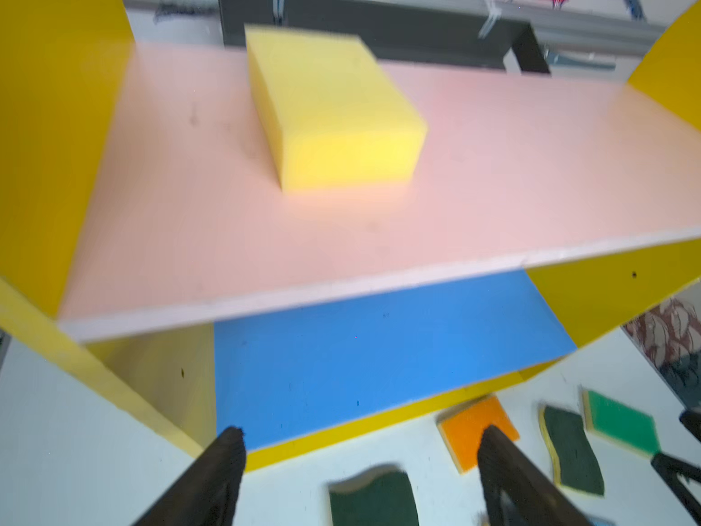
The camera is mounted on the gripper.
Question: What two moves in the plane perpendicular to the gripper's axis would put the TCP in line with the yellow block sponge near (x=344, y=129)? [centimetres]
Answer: 0.6 centimetres to the left and 7.8 centimetres up

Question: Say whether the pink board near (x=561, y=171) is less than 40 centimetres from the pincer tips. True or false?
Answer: true

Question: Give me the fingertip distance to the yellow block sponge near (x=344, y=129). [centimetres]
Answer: 11.2 centimetres

